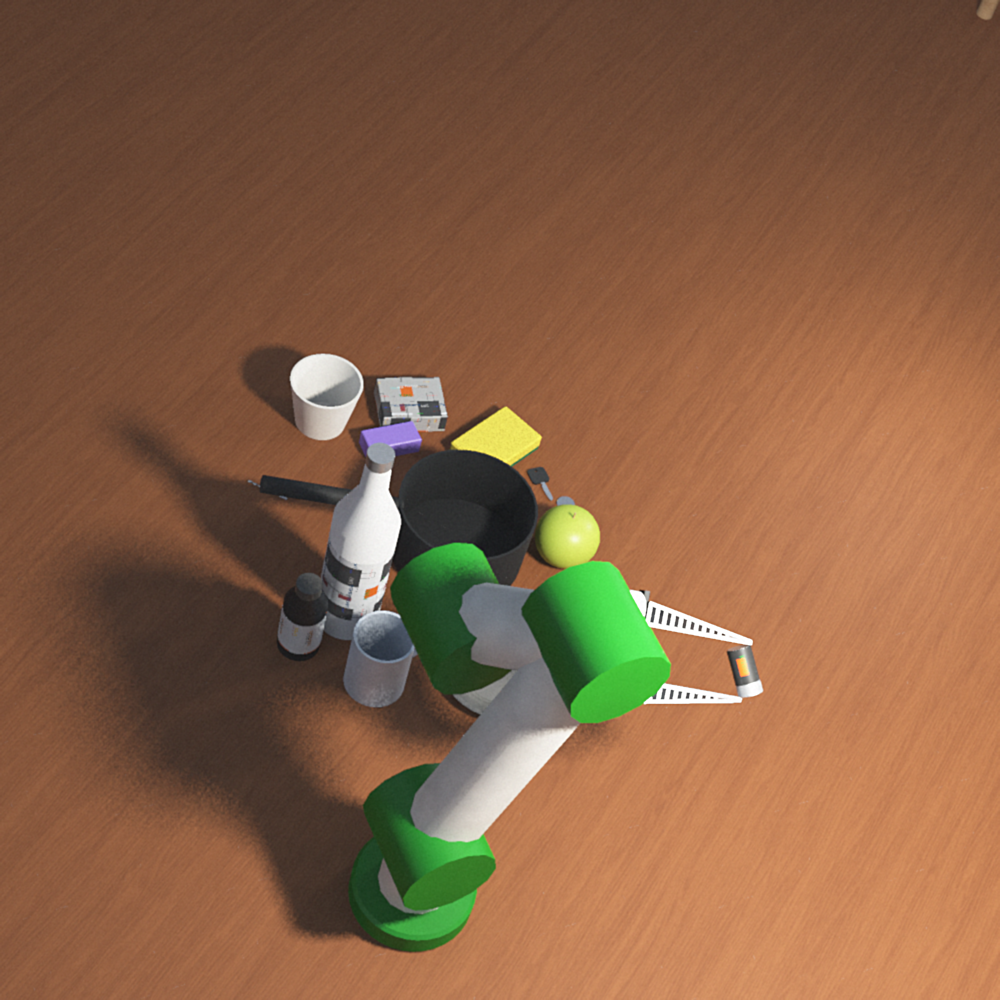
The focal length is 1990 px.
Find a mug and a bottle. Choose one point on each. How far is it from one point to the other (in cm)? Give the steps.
Mug: at (378, 659), depth: about 233.9 cm
Bottle: at (302, 619), depth: about 225.7 cm
Gap across the image: about 9.6 cm
Depth gap = 233.9 - 225.7 = 8.2 cm
Distance = sqrt(gap across the image^2 + depth gap^2) = sqrt(9.6^2 + 8.2^2) = 12.6 cm
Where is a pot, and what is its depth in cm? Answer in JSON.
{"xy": [449, 507], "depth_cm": 250.2}
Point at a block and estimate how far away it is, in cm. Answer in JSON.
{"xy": [394, 436], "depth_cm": 253.0}
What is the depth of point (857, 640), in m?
2.495
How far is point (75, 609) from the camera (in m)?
2.309
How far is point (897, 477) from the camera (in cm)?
268.3
